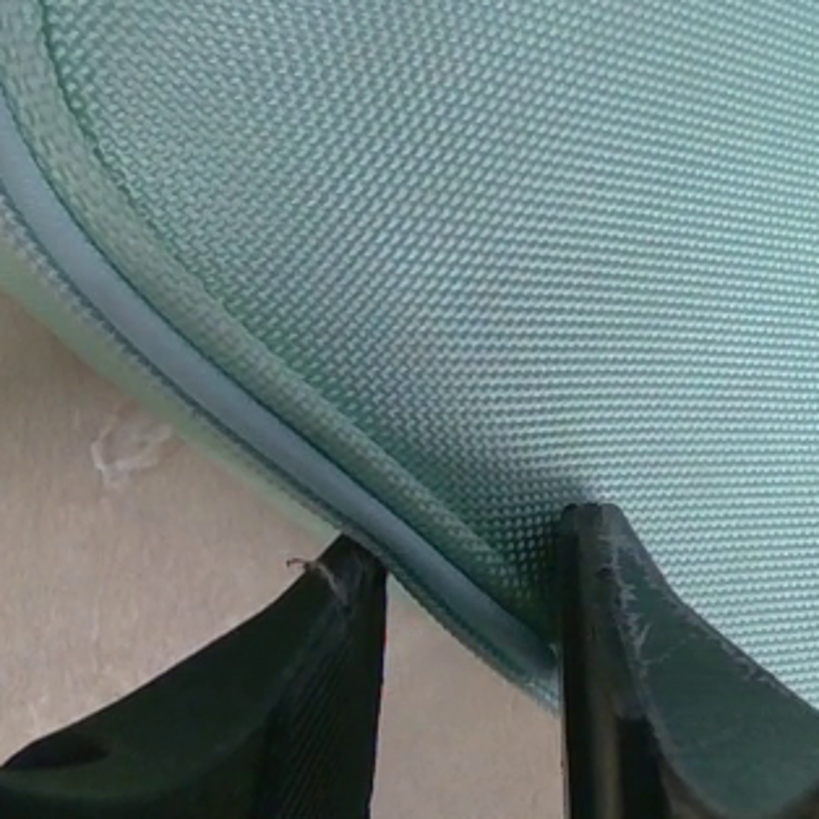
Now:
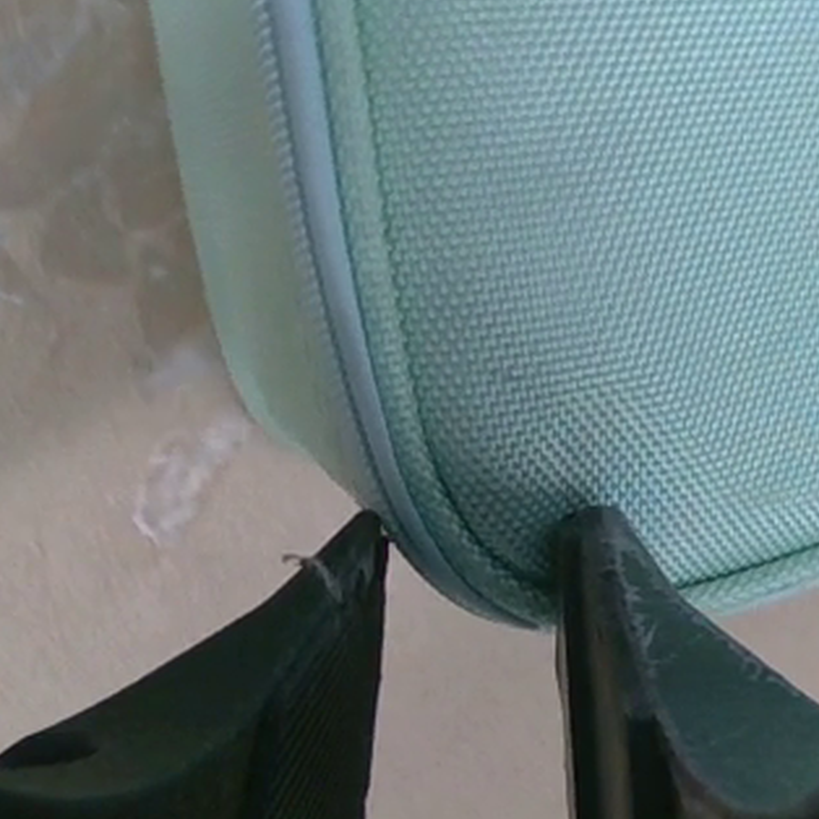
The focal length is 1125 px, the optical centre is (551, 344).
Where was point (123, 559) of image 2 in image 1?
[65, 487]
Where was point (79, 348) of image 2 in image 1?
hidden
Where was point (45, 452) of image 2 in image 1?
[31, 345]
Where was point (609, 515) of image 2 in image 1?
on the gripper
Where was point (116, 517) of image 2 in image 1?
[74, 439]
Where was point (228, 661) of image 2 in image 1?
on the gripper
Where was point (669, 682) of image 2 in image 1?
on the gripper
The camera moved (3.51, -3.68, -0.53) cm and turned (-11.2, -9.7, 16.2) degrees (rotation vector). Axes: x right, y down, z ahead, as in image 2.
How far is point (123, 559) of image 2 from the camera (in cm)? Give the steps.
Same point in image 1: (65, 487)
Lens distortion: small
Corrected for the turn = (65, 487) rotated by (11.2, 9.7, -16.2) degrees = (305, 362)
Parallax in y = 362 - 559 = -197 px
Pixels from centre = 362 - 344 = 18 px
Depth = (focal length × move down - pixels from centre × move ahead) / parallax = (1125 × (-3.68) - 18 × (-0.53)) / (-197) = (-4140 - (-9.54)) / (-197) = -4130.46 / (-197) = 21.0 cm
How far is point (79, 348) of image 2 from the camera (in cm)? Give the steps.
Same point in image 1: hidden, so can't triangulate
Estimated depth ≈ 20.3 cm
